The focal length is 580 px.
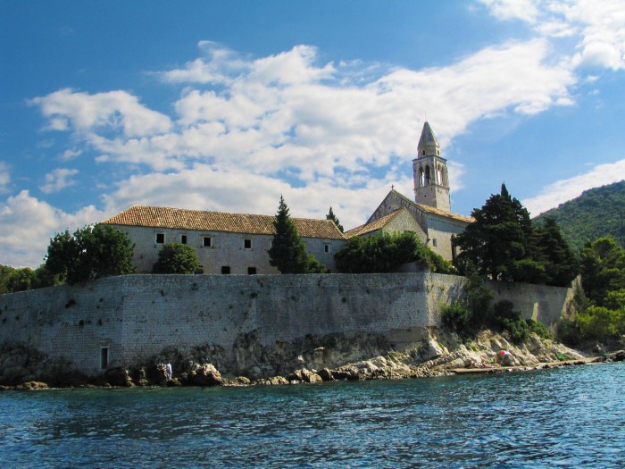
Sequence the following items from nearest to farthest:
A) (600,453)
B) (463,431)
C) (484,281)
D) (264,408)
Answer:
(600,453) < (463,431) < (264,408) < (484,281)

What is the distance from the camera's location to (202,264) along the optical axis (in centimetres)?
3350

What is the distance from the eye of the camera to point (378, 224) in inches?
1528

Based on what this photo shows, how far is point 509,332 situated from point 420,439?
21.9 m

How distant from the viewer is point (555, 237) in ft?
138

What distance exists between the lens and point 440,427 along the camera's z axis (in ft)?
45.1

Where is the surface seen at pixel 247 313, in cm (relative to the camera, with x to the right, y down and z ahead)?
(-315, 382, 2841)

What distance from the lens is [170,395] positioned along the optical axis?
849 inches

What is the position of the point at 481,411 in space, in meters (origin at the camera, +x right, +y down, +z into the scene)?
(4.58, 4.79, 15.80)

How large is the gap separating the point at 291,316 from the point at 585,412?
15.8 m

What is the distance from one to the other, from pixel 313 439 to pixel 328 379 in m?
14.0

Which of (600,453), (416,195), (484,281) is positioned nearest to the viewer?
(600,453)

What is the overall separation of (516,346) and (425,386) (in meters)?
12.1

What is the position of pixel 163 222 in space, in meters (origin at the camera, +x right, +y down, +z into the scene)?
(-8.44, -0.66, 33.12)

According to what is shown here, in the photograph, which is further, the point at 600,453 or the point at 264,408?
the point at 264,408

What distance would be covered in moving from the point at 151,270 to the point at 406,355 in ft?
47.6

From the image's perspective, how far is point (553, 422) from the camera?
14.1 metres

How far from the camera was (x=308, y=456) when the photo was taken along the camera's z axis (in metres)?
11.3

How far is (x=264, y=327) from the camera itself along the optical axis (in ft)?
93.1

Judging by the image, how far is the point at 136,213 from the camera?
3319cm

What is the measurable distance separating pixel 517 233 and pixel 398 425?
24391 millimetres

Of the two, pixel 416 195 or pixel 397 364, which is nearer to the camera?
pixel 397 364

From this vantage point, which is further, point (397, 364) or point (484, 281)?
point (484, 281)
